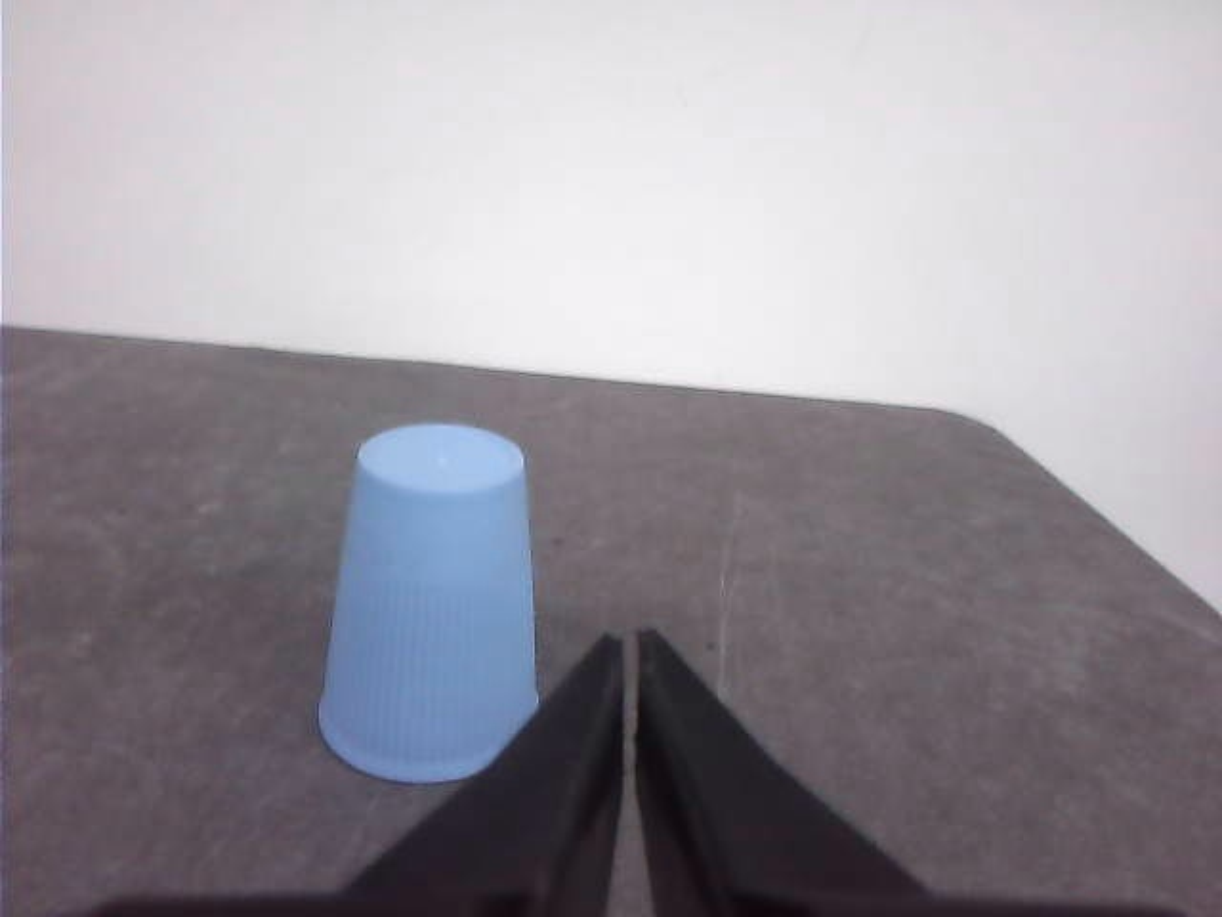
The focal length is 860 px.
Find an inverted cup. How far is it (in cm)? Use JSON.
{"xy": [434, 602], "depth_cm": 28.9}
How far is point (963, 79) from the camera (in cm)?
66.8
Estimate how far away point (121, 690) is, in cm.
33.1
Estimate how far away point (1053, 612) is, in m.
0.470
